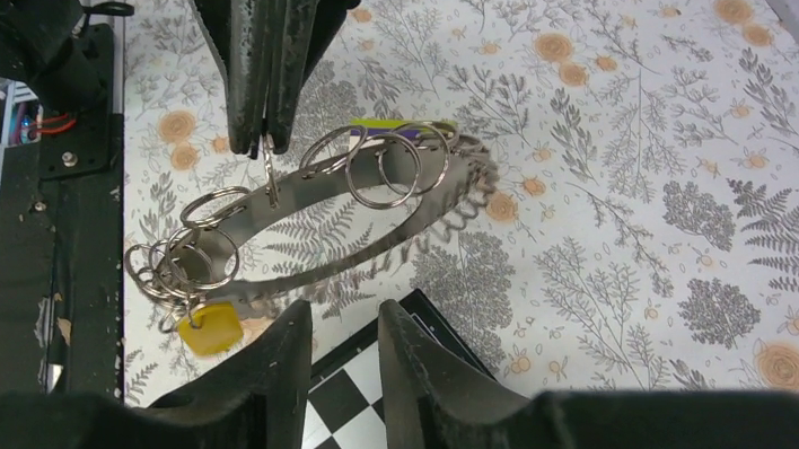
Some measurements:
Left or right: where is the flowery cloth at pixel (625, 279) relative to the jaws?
Compared with the jaws, the flowery cloth at pixel (625, 279) is off to the right.
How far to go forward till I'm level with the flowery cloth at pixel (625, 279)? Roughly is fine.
In the gripper's forward direction, the gap from the tips to the flowery cloth at pixel (625, 279) measures 16 centimeters.
